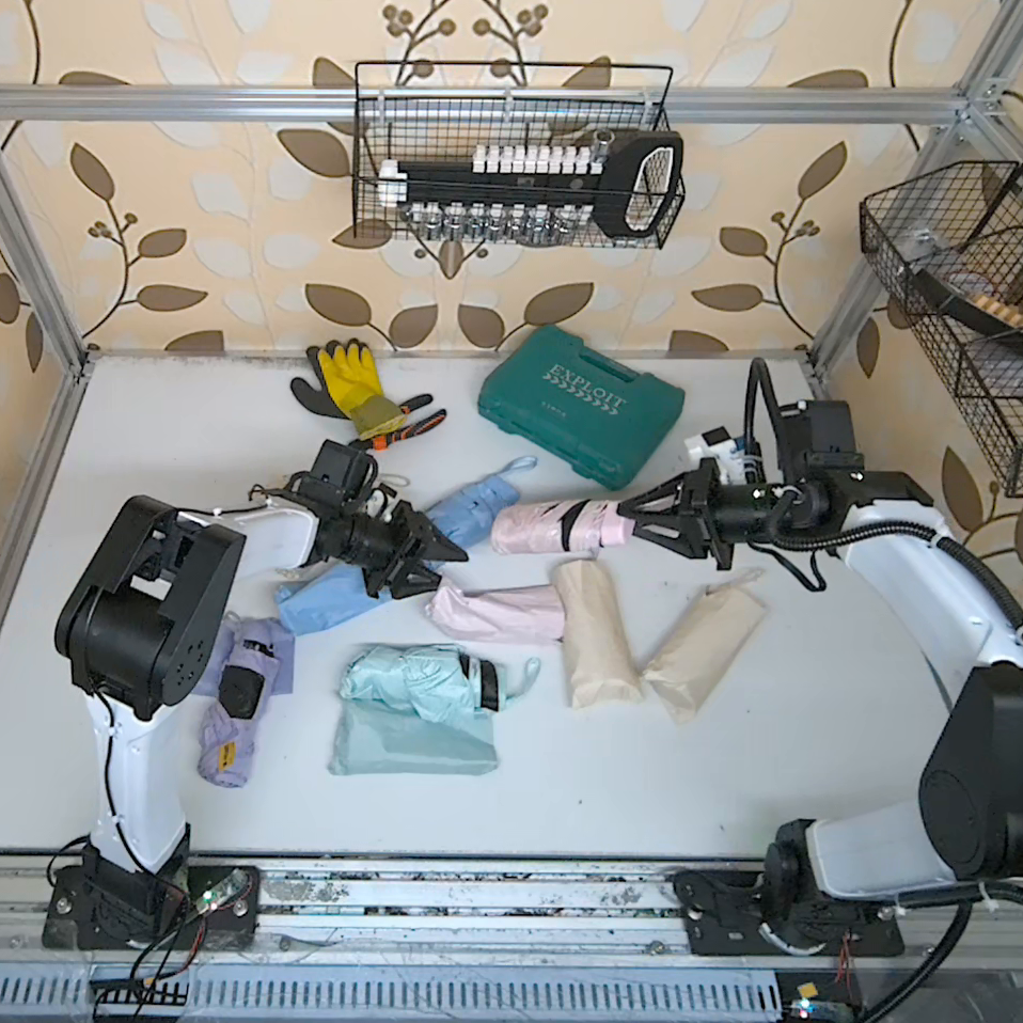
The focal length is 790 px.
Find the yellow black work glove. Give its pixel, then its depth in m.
(345, 383), 1.159 m
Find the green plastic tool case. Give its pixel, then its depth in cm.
(547, 390), 112.5 cm
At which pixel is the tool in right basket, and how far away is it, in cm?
(984, 315), 75.5 cm
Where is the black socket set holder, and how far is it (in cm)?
(624, 183), 85.3 cm
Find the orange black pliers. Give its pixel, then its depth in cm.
(408, 407), 114.7 cm
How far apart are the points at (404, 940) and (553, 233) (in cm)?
74.5
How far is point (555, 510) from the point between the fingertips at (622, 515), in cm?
7.3
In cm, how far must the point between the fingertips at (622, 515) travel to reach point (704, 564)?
9.4
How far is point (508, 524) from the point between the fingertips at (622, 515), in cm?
12.5
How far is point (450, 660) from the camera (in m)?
0.867
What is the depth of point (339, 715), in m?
0.869
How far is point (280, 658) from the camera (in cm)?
91.0
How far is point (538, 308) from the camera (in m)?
1.200
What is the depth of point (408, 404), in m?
1.150
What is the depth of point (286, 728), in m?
0.883
